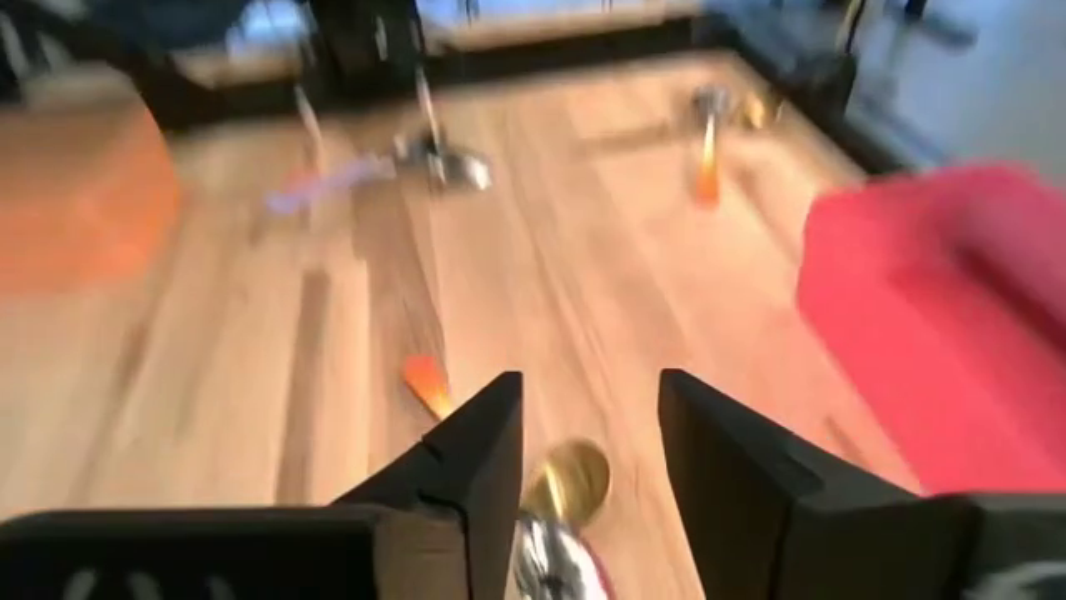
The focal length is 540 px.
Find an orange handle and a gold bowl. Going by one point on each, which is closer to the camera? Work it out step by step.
Orange handle: at (425, 384), depth ≈ 29.3 cm
Gold bowl: at (578, 475), depth ≈ 24.3 cm
Compare the depths: 24.3 < 29.3
Closer to the camera: gold bowl
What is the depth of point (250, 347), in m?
0.319
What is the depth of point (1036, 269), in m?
0.286
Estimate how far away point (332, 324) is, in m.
0.328
